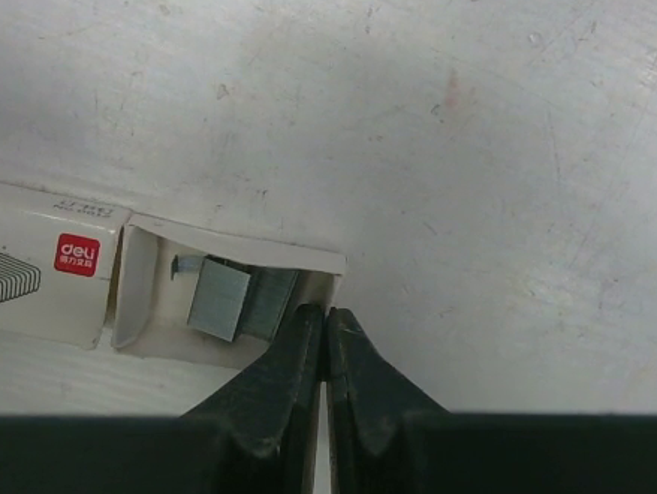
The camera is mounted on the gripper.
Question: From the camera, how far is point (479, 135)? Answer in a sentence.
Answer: The camera is 13.9 cm from point (479, 135).

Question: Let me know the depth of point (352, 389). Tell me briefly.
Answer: Estimated at 9.0 cm.

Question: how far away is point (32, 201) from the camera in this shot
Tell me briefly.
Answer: Estimated at 12.8 cm.

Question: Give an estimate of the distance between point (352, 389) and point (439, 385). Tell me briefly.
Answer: 7.8 cm or so.

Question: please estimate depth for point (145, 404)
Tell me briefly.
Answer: Depth: 16.0 cm.

